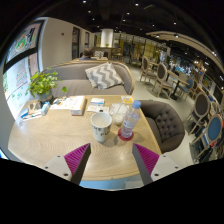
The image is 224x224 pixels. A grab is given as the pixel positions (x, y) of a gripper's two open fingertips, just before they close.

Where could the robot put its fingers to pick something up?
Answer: [[127, 105], [140, 112]]

